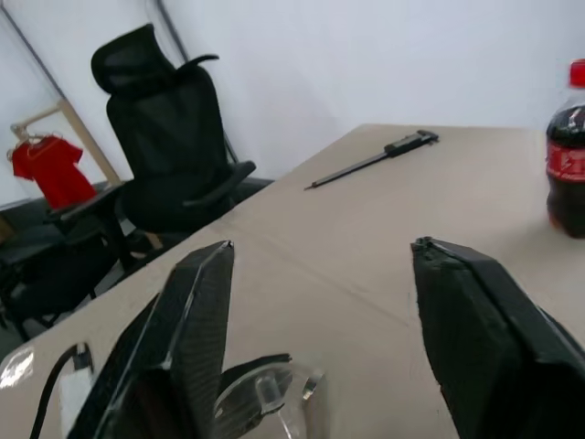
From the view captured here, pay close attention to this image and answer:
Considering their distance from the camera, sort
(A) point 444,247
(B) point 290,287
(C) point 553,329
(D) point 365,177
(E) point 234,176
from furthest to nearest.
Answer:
(E) point 234,176 > (D) point 365,177 > (B) point 290,287 > (A) point 444,247 > (C) point 553,329

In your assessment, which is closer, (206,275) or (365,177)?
(206,275)

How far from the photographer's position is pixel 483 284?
0.223ft

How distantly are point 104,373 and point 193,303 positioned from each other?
0.059 ft

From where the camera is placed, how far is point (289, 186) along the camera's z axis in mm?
671

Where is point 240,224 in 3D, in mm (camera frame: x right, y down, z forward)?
(-81, 10, 610)

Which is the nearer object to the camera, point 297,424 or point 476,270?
point 476,270

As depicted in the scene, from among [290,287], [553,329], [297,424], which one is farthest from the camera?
[290,287]

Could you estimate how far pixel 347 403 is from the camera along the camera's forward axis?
27.1cm

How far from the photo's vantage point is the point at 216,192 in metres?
0.900

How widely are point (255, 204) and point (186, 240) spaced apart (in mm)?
137

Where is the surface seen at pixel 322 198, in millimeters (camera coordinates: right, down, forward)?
(53, -32, 580)

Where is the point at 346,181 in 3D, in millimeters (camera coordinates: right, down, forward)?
(96, -62, 599)

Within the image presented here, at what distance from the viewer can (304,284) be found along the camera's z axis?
41.7 centimetres

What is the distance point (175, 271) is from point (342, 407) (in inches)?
9.55

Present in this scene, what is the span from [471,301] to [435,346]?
0.024 meters

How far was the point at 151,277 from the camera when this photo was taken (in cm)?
57.1

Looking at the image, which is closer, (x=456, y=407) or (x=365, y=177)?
(x=456, y=407)

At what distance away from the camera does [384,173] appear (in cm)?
57.7

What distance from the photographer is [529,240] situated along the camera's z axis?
0.349 metres

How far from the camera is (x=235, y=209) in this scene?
2.199 feet

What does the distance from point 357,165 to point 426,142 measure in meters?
0.120

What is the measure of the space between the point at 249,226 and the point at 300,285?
203 mm
